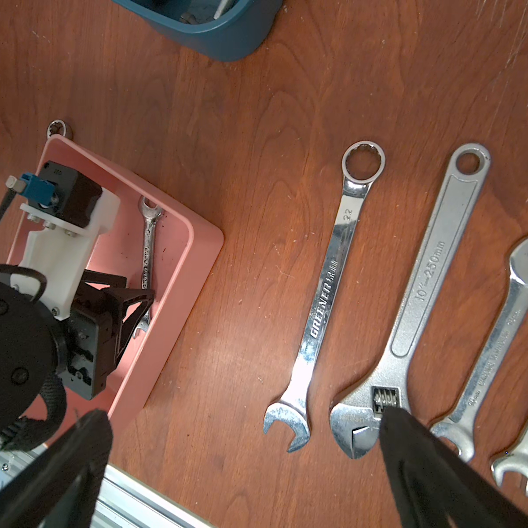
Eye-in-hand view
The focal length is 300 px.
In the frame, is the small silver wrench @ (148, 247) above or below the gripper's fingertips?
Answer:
above
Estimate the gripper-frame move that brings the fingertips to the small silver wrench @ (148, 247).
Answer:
10.9 cm to the left; 3.6 cm down; 21.7 cm forward
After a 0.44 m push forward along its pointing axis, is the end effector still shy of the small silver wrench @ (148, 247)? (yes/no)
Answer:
no
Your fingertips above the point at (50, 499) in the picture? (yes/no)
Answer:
yes
